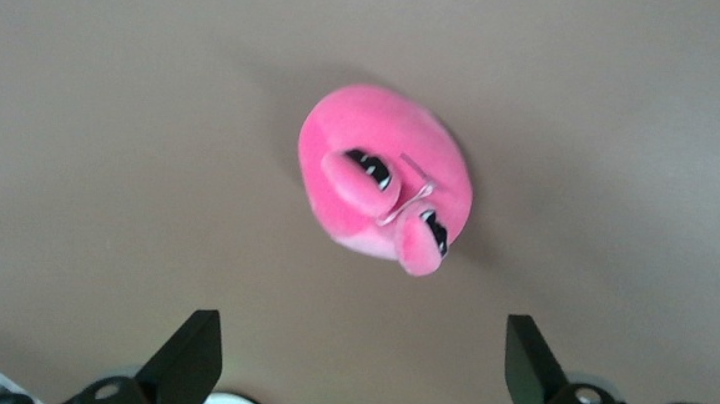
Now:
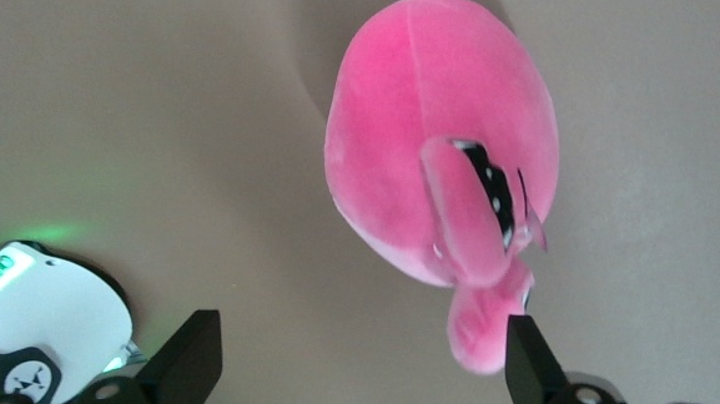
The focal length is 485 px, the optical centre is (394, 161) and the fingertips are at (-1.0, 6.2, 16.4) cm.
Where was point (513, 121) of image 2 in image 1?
[385, 130]
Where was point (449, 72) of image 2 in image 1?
[344, 123]
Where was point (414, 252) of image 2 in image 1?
[370, 231]
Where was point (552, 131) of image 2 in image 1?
[429, 127]
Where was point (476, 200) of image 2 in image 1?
[354, 171]
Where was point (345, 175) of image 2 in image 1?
[320, 210]
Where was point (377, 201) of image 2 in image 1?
[337, 213]
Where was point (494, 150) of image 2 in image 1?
[377, 150]
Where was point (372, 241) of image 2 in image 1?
[352, 242]
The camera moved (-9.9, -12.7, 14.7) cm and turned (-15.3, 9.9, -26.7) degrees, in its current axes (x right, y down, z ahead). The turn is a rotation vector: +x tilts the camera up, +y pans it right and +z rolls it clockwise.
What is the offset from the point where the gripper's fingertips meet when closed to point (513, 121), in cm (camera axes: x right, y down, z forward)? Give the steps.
In image 1: (385, 130)
Lens distortion: small
With the camera's turn undone = (385, 130) rotated by (15.3, -9.9, 26.7) degrees = (347, -24)
Parallax in x = 347 − 513 = -166 px
Pixels from centre = 347 − 394 = -47 px
Depth = (focal length × move right − pixels from centre × move ahead) ÷ parallax = (485 × (-9.9) − (-47) × 14.7) ÷ (-166) = (-4801.5 − (-690.9)) ÷ (-166) = -4110.6 ÷ (-166) = 24.8 cm
Right of the camera = (x − centre x) × depth ÷ focal length = (513 − 394) × 24.8 ÷ 485 = 6.1 cm
Down from the camera = (y − centre y) × depth ÷ focal length = (121 − 161) × 24.8 ÷ 485 = -2.0 cm
From the fingertips = (right, down, depth) − fingertips = (6.1, -2.0, 24.8) − (-1.0, 6.2, 16.4) = (7.1, -8.2, 8.4) cm
Would closing now pinch that exact spot? no
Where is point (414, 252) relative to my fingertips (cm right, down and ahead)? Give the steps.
In image 1: (370, 231)
Lens distortion: small
With the camera's turn undone = (370, 231) rotated by (15.3, -9.9, 26.7) degrees = (287, 67)
Parallax in y = 67 − 252 = -185 px
Pixels from centre = 67 − 161 = -94 px
Depth = (focal length × move down − pixels from centre × move ahead) ÷ parallax = (485 × (-12.7) − (-94) × 14.7) ÷ (-185) = (-6159.5 − (-1381.8)) ÷ (-185) = -4777.7 ÷ (-185) = 25.8 cm
Right of the camera = (x − centre x) × depth ÷ focal length = (414 − 394) × 25.8 ÷ 485 = 1.1 cm
Down from the camera = (y − centre y) × depth ÷ focal length = (252 − 161) × 25.8 ÷ 485 = 4.8 cm
From the fingertips = (right, down, depth) − fingertips = (1.1, 4.8, 25.8) − (-1.0, 6.2, 16.4) = (2.1, -1.4, 9.4) cm
Would closing now pinch that exact spot? no
